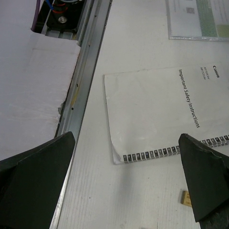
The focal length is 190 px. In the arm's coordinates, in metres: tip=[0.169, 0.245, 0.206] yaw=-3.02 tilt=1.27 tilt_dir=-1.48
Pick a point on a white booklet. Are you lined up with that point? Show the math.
White booklet: at (172, 109)
Where the gripper would land, going straight down: (121, 167)
Gap right in the picture ≈ 0.095 m
Gap up in the picture ≈ 0.108 m
Picture right, in the arm's axes = (cos(yaw), sin(yaw)) = (cos(-3.02), sin(-3.02)) = (-0.993, -0.121)
Picture up, in the arm's axes = (-sin(yaw), cos(yaw)) = (0.121, -0.993)
Move = gap right * picture right + gap up * picture up = 0.095 * (-0.993, -0.121) + 0.108 * (0.121, -0.993) = (-0.081, -0.119) m
Goal = tip + move = (0.169, 0.245) + (-0.081, -0.119) = (0.088, 0.126) m
Distance to move = sqrt((-0.081)^2 + (-0.119)^2) = 0.144 m
Lined up (within 0.02 m)? 0.144 >= 0.02, so no
